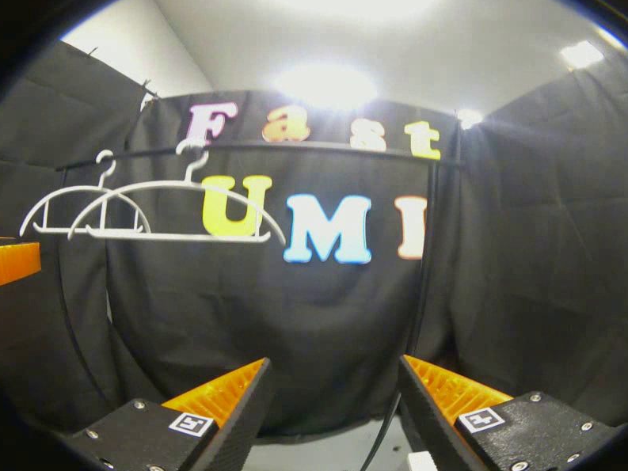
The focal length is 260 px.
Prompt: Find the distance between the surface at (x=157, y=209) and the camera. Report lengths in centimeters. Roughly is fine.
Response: 97 centimeters

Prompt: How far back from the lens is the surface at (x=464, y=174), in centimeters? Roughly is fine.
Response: 101 centimeters

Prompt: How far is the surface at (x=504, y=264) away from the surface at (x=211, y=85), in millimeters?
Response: 3729 millimeters

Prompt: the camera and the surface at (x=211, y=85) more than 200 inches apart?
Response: No

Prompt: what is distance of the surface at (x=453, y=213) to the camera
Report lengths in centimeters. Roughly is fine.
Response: 96 centimeters

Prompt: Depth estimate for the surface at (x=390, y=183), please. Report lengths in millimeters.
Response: 989 millimeters

